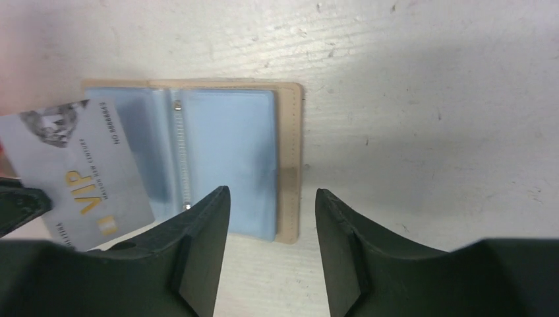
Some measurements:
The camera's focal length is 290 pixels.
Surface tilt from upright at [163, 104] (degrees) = 88
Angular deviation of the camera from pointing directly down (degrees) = 23
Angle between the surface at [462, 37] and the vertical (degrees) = 90
